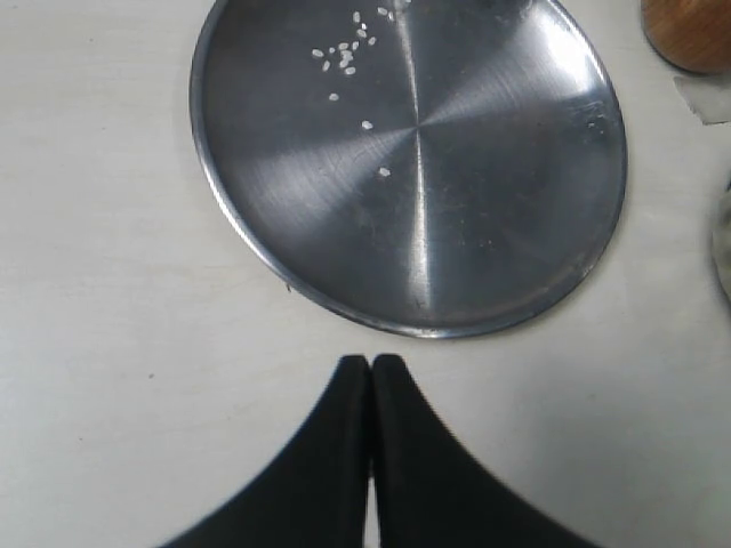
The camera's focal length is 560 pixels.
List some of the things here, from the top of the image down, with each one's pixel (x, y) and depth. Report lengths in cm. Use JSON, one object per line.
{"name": "brown wooden bowl", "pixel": [695, 35], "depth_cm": 28.2}
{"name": "gray tape piece", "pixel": [708, 97], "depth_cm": 31.4}
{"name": "round metal tray", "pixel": [417, 168], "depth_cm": 25.5}

